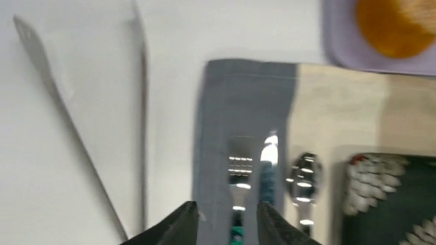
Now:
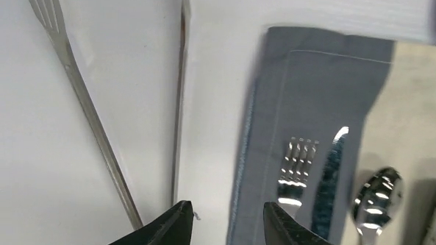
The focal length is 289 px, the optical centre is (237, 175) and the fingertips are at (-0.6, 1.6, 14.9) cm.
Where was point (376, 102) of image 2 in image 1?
[292, 107]
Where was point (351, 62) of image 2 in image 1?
[270, 80]
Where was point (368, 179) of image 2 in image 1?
[296, 163]
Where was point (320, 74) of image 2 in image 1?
[248, 90]
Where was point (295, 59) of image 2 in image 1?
[229, 81]
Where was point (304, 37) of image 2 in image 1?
[234, 66]
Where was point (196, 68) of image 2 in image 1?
[156, 93]
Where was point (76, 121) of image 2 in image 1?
[62, 140]
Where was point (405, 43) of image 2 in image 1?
[305, 65]
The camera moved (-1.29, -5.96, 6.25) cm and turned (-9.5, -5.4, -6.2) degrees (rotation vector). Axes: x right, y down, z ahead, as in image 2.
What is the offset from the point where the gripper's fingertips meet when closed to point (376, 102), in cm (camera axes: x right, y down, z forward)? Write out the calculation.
Same point in image 1: (292, 107)
Lens distortion: small
Without the rotation = (292, 107) rotated by (9.5, 5.4, 6.2) degrees = (335, 60)
Disparity in y = 60 − 102 = -42 px
Pixels from centre = 60 − 175 = -115 px
Depth = (focal length × move down − pixels from centre × move ahead) ÷ disparity = (289 × (-5.96) − (-115) × 6.25) ÷ (-42) = (-1722.44 − (-718.75)) ÷ (-42) = -1003.69 ÷ (-42) = 23.9 cm
Right of the camera ≈ 11.6 cm
Down from the camera ≈ -6.1 cm
From the fingertips = (right, down, depth) − fingertips = (11.6, -6.1, 23.9) − (-0.6, 1.6, 14.9) = (12.2, -7.7, 9.0) cm
Between the fingers? no
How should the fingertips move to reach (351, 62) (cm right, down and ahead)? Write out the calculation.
Same point in image 1: (270, 80)
Lens distortion: small
Without the rotation = (270, 80) rotated by (9.5, 5.4, 6.2) degrees = (315, 27)
Disparity in x = 315 − 351 = -36 px
Pixels from centre = 315 − 237 = 78 px
Depth = (focal length × move right − pixels from centre × move ahead) ÷ disparity = (289 × (-1.29) − 78 × 6.25) ÷ (-36) = (-372.81 − 487.5) ÷ (-36) = -860.31 ÷ (-36) = 23.9 cm
Right of the camera ≈ 9.6 cm
Down from the camera ≈ -9.5 cm
From the fingertips = (right, down, depth) − fingertips = (9.6, -9.5, 23.9) − (-0.6, 1.6, 14.9) = (10.2, -11.1, 9.0) cm
Between the fingers? no
